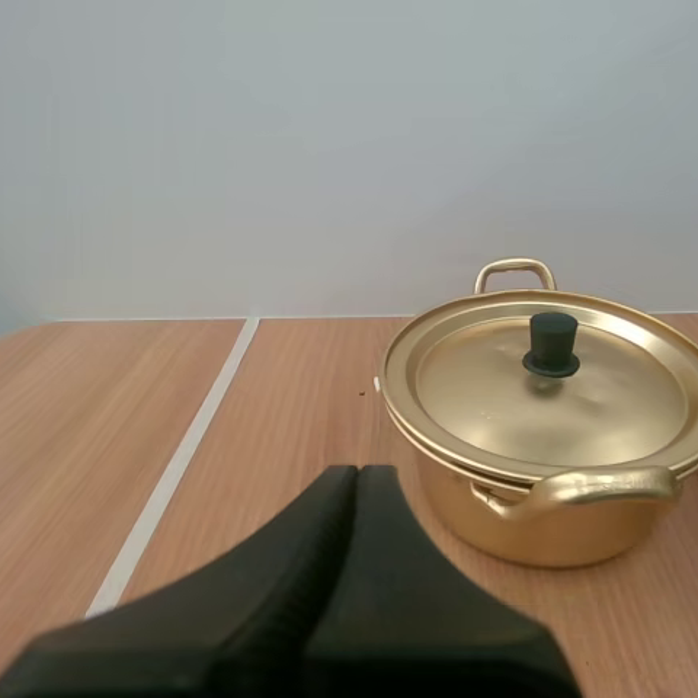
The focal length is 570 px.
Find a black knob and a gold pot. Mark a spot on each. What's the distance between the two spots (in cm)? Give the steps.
Black knob: at (551, 356), depth ≈ 27.5 cm
Gold pot: at (562, 413), depth ≈ 25.3 cm
Gap across the image ≈ 2.5 cm
Depth gap = 27.5 − 25.3 = 2.2 cm
Distance = √(gap across the image² + depth gap²) = √(2.5² + 2.2²) = 3.3 cm
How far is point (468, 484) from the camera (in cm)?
23.8
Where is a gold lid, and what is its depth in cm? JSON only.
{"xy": [646, 400], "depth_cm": 26.3}
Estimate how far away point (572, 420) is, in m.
0.25
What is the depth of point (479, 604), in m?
0.06
